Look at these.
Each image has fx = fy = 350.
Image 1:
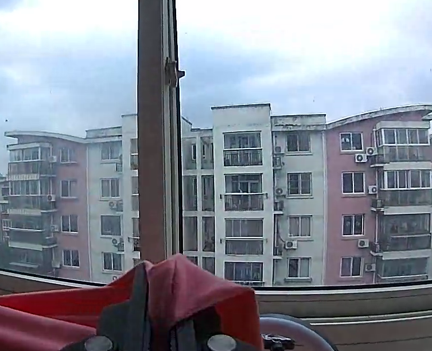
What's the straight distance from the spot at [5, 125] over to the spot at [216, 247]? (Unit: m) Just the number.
0.640

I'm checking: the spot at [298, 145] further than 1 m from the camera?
No.

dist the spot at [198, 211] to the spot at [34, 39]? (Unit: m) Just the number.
0.635

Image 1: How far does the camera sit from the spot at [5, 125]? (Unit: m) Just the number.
0.821

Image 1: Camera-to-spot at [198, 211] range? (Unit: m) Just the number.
0.745

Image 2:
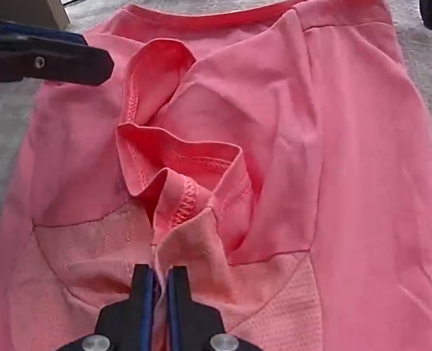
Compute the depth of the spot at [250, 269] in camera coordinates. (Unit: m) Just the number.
0.147

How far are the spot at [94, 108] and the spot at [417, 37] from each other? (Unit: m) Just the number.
0.214

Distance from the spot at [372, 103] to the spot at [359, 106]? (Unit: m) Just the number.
0.009

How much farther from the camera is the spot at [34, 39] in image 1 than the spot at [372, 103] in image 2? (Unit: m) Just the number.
0.634

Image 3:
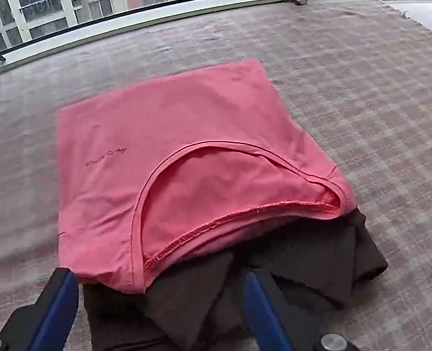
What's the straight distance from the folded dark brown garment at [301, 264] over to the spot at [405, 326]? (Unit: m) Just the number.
0.110

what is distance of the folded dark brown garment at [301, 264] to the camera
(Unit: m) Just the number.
0.262

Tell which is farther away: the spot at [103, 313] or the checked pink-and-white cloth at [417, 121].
checked pink-and-white cloth at [417, 121]

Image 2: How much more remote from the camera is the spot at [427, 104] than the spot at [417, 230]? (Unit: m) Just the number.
0.031

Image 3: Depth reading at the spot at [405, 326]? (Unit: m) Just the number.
0.244

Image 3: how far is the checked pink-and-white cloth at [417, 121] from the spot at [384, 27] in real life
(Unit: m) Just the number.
0.299

